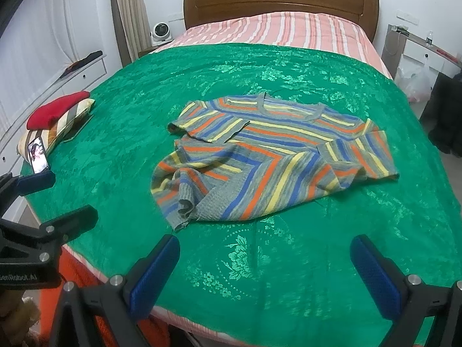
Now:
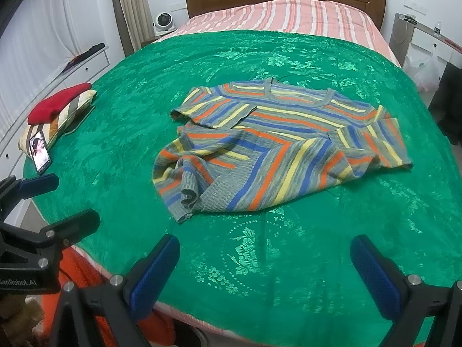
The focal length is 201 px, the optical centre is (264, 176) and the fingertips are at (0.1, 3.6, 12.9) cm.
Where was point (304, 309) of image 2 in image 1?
[293, 312]
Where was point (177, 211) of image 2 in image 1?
[174, 221]
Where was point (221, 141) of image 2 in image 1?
[215, 155]
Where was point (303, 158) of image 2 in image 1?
[292, 171]
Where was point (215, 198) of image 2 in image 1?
[210, 208]
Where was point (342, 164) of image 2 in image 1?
[330, 176]
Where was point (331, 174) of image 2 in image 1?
[319, 186]
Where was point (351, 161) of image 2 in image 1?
[338, 173]
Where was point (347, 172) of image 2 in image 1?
[334, 183]
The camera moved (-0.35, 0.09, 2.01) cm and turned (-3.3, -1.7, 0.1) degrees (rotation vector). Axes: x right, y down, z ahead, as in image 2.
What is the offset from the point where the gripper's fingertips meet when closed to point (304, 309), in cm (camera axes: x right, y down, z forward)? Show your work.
Same point in image 1: (293, 312)
Lens distortion: too large to triangulate
Estimated depth ≈ 19.8 cm
Right of the camera ≈ 4.8 cm
Down from the camera ≈ 15.9 cm
Offset = (right, down, depth) − fingertips = (4.8, 15.9, 19.8) − (0.1, 3.6, 12.9) = (4.7, 12.3, 6.9) cm
Would closing now pinch that exact spot? no
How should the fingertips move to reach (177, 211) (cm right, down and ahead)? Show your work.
Same point in image 1: (174, 221)
Lens distortion: too large to triangulate
Estimated depth ≈ 26.8 cm
Right of the camera ≈ -12.7 cm
Down from the camera ≈ 5.1 cm
Offset = (right, down, depth) − fingertips = (-12.7, 5.1, 26.8) − (0.1, 3.6, 12.9) = (-12.8, 1.5, 13.9) cm
Would closing now pinch that exact spot? no
